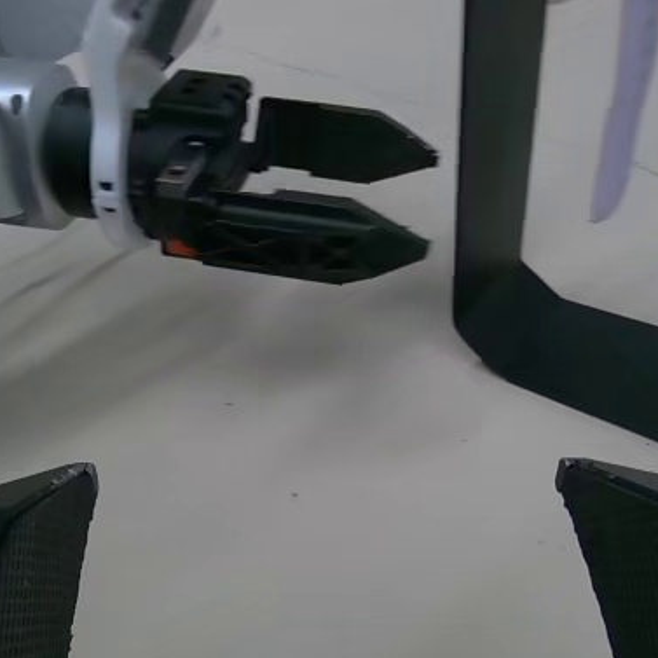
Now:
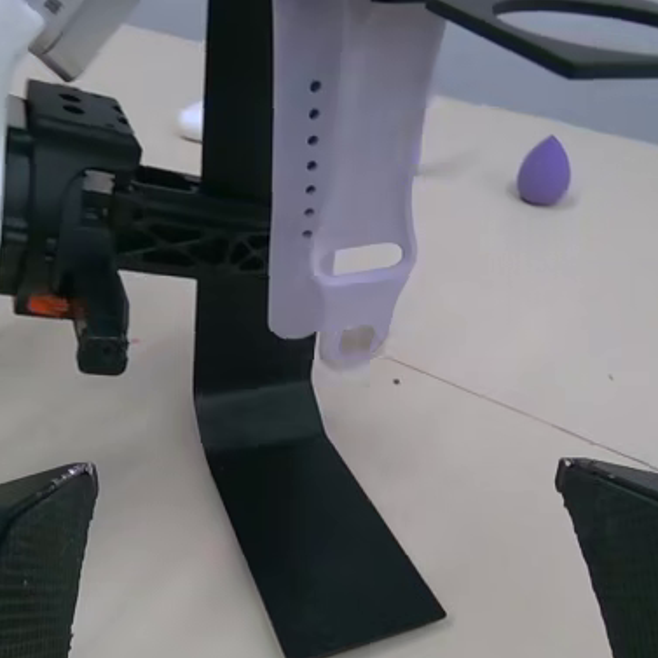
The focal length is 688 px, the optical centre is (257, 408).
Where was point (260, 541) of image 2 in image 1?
[571, 363]
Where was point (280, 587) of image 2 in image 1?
[589, 399]
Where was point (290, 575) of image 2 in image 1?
[600, 390]
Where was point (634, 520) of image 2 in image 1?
on the gripper
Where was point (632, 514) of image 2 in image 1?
on the gripper
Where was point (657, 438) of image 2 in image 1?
out of view
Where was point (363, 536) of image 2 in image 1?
out of view
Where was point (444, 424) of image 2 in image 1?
out of view
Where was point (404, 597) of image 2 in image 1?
out of view
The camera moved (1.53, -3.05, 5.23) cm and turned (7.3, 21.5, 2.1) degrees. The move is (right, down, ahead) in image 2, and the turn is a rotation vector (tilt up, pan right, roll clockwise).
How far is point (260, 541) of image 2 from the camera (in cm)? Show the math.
Match in image 1: (571, 363)
Lens distortion: small
Without the rotation = (571, 363) rotated by (-7.3, -21.5, -2.1) degrees = (293, 446)
Disparity in y = 446 - 541 = -95 px
Pixels from centre = 446 - 408 = 38 px
Depth = (focal length × move down - pixels from centre × move ahead) / disparity = (688 × (-3.05) - 38 × 5.23) / (-95) = (-2098.4 - 198.74) / (-95) = -2297.14 / (-95) = 24.2 cm
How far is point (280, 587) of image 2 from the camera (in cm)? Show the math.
Match in image 1: (589, 399)
Lens distortion: small
Without the rotation = (589, 399) rotated by (-7.3, -21.5, -2.1) degrees = (310, 478)
Disparity in y = 478 - 587 = -109 px
Pixels from centre = 478 - 408 = 70 px
Depth = (focal length × move down - pixels from centre × move ahead) / disparity = (688 × (-3.05) - 70 × 5.23) / (-109) = (-2098.4 - 366.1) / (-109) = -2464.5 / (-109) = 22.6 cm
